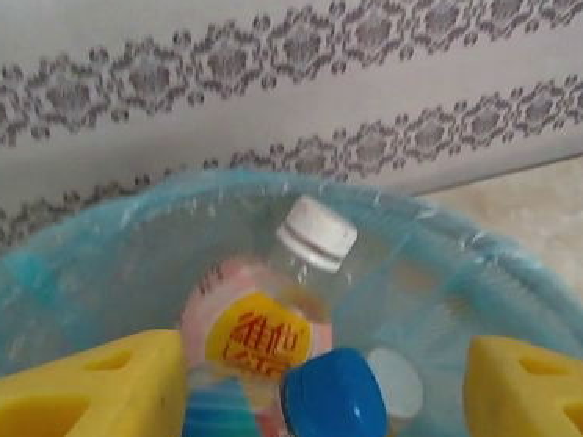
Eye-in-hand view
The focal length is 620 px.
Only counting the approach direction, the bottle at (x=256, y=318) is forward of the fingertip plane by 11.0 centimetres.
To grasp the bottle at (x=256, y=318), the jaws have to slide left.
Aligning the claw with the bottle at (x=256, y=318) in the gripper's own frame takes 2.6 centimetres left and 9.1 centimetres down.
